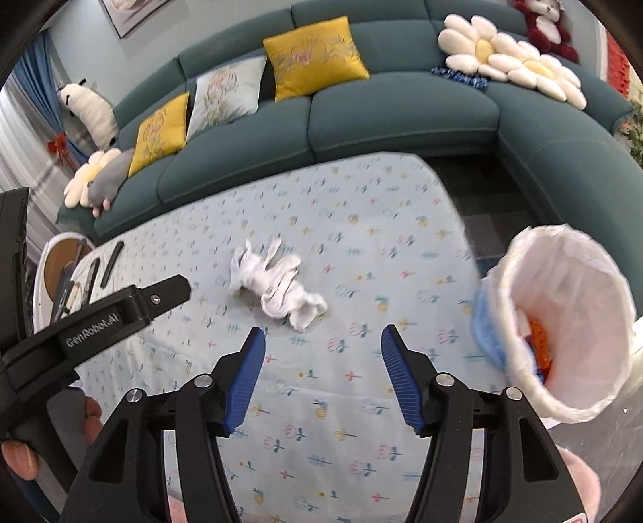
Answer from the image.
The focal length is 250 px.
Measured from the camera, is the surface at [381, 93] farther than the pale embroidered cushion at pixel [224, 96]?
Answer: No.
depth of the dark teal sectional sofa at pixel [361, 116]
Answer: Looks like 68.5 centimetres.
Tell me the distance between the pale embroidered cushion at pixel [224, 96] and the surface at [496, 359].
Answer: It comes to 125.4 centimetres.
I'm wondering how far the surface at [412, 154] is from the dark teal sectional sofa at pixel [361, 116].
Answer: That's roughly 21.9 centimetres.
Q: distance between the surface at [119, 198] and the surface at [195, 244]?
Answer: roughly 102.2 centimetres
distance from camera to the surface at [496, 359]?
Answer: 19.6 centimetres from the camera.
Compute the norm of the vector from the surface at [441, 153] to the surface at [381, 93].
Answer: Straight line: 30.3 centimetres.
